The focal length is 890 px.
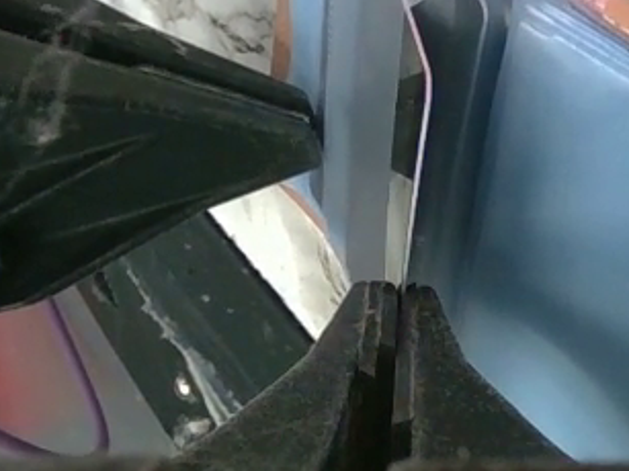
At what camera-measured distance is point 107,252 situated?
0.20 meters

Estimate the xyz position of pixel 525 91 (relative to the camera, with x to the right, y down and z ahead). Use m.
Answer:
(0.031, -0.021, 0.128)

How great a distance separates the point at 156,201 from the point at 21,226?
28mm

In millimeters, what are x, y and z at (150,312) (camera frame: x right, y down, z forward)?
(-62, 29, 359)

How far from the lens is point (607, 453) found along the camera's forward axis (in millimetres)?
138

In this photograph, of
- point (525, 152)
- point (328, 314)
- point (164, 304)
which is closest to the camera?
point (525, 152)

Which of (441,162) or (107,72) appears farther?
(107,72)

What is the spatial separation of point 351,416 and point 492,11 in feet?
0.22

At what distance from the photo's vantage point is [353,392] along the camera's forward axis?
0.10m

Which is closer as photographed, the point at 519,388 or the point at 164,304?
the point at 519,388

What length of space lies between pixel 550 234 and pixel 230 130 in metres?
0.08

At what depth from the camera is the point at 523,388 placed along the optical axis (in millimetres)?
150

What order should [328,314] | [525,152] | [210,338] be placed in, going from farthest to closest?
[210,338] → [328,314] → [525,152]

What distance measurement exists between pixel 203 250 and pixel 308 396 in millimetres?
218

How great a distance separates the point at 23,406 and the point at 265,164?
506mm

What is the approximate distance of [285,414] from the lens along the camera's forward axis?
9.0 centimetres

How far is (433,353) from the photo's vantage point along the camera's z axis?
0.352 ft

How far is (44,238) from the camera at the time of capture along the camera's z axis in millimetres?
203

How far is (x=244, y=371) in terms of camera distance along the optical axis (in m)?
0.30

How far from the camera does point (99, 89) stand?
0.17 metres

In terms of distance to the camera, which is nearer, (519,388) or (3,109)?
(519,388)

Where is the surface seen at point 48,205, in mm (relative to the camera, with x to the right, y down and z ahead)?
(-55, -7, 196)

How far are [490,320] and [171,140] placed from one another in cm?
7.7
